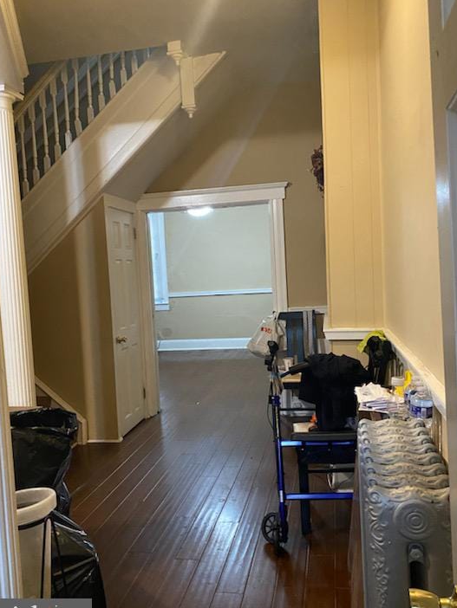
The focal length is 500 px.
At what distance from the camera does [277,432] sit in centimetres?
270

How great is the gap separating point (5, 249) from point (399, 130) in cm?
236

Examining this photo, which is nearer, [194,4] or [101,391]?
[194,4]

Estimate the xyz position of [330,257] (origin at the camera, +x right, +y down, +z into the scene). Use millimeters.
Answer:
(643, -292, 3120)

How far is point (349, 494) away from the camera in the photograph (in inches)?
102

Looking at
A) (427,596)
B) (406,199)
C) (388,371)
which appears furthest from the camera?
(388,371)

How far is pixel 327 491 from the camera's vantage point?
10.6 ft

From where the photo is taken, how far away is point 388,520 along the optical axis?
1.28 m

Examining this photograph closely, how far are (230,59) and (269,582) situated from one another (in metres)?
3.71

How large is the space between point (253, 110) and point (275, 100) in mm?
232

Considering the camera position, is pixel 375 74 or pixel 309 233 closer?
pixel 375 74

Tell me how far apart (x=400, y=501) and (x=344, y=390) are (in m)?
1.20

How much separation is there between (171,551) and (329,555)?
32.1 inches

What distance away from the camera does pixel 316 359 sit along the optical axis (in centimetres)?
245

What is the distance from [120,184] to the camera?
4.43 m

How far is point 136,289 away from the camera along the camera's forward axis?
5019mm

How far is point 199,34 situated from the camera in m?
3.54

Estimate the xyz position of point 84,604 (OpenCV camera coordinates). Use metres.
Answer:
(-0.45, 0.95, 1.61)

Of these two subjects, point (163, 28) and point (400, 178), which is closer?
point (400, 178)

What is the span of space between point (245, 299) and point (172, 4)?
6709mm

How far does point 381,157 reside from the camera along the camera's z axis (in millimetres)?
2942

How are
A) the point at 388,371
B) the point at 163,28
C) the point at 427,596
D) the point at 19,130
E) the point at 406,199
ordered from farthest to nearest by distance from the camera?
the point at 19,130 → the point at 163,28 → the point at 388,371 → the point at 406,199 → the point at 427,596

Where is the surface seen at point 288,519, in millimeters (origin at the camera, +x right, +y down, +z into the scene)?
(351, 1258, 2954)
